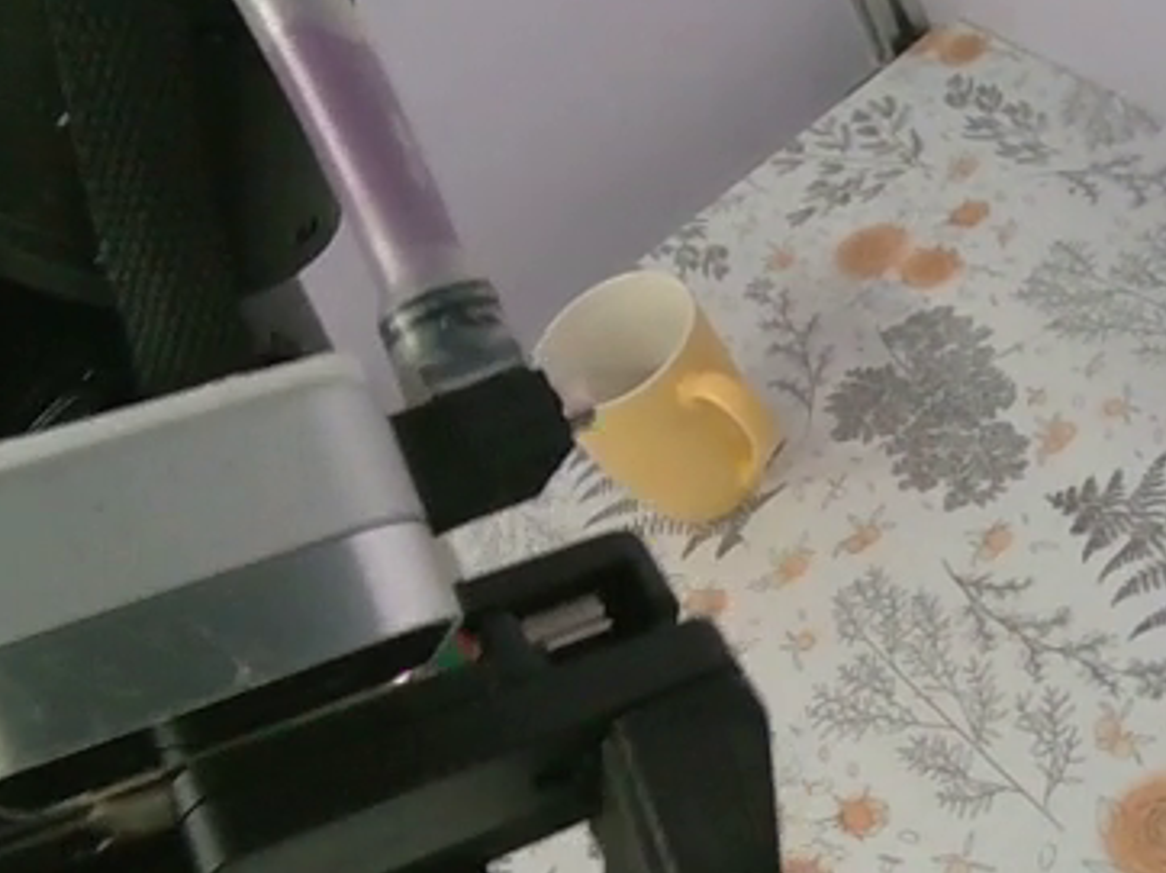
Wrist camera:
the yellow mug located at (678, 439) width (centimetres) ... 8
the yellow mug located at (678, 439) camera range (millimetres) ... 609
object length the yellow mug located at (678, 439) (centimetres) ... 12
